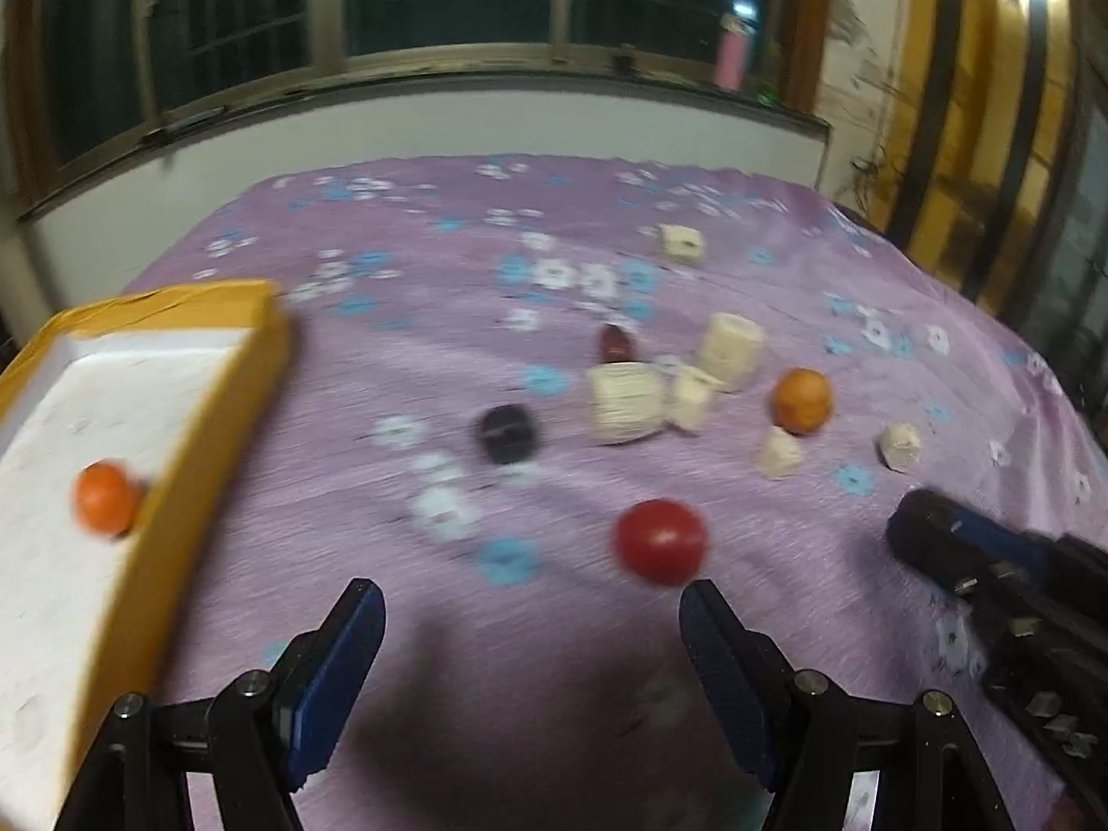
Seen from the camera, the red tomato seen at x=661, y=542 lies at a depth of 14.4 cm.
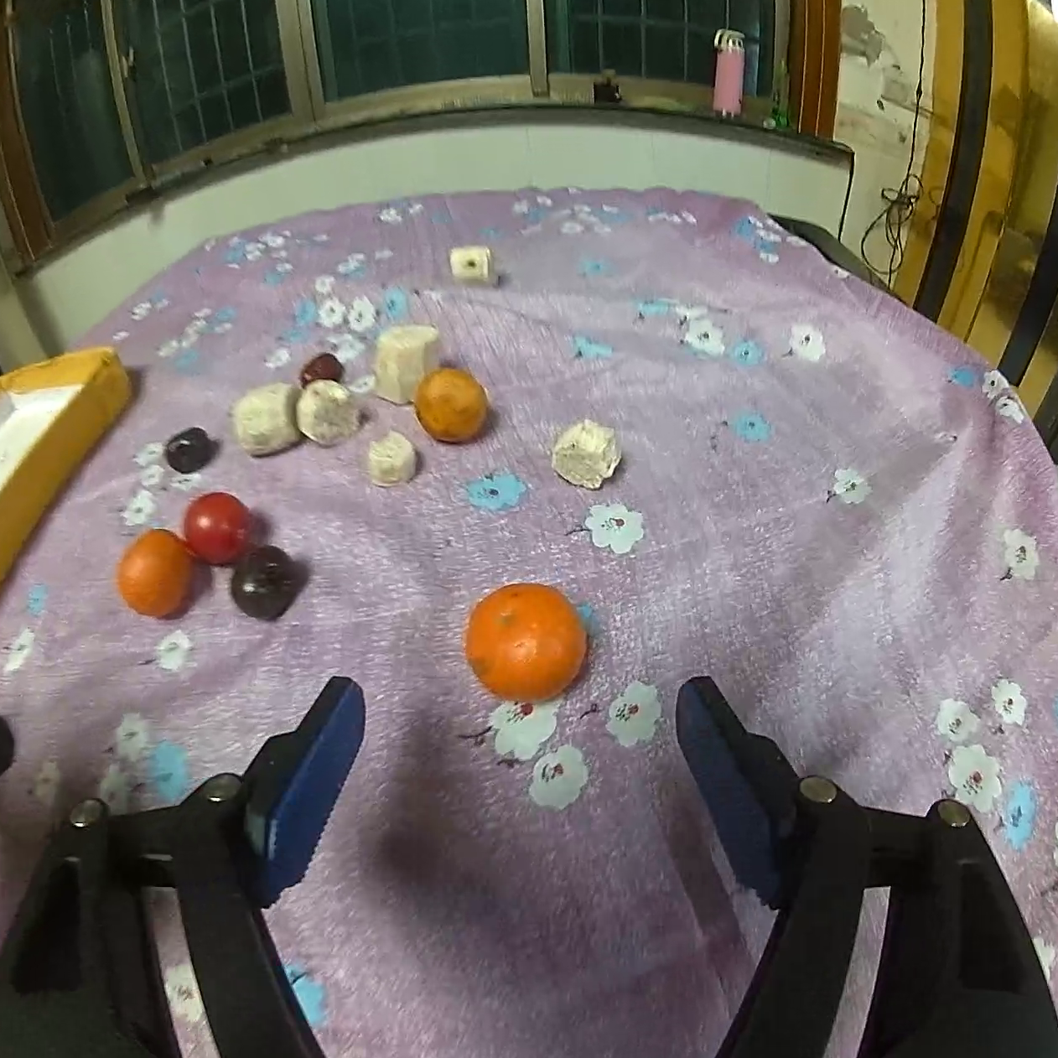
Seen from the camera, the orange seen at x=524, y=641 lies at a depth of 13.3 cm.
